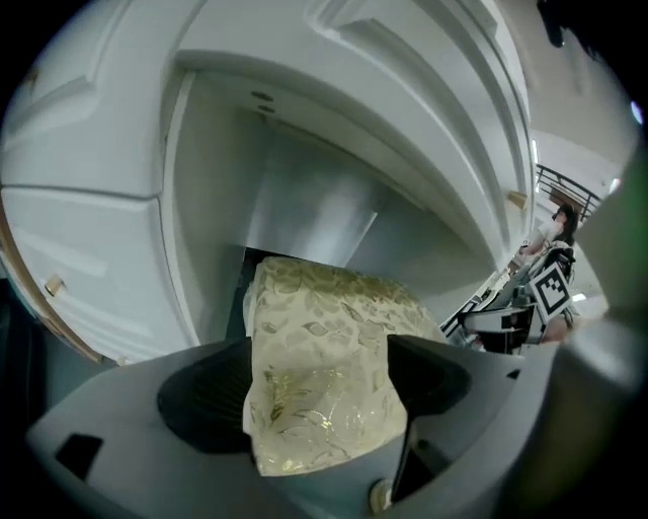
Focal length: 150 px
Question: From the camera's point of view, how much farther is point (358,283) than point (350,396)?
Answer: About 13.7 centimetres further away.

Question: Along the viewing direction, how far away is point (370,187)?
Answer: Close to 67.0 centimetres.

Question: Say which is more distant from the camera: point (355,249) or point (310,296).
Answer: The farther one is point (355,249).

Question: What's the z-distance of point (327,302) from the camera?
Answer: Close to 18.6 centimetres.

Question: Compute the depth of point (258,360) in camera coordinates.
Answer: Looks like 11.3 centimetres.

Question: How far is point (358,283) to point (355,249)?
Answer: 68.6 centimetres

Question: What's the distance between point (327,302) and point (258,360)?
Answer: Around 10.1 centimetres.

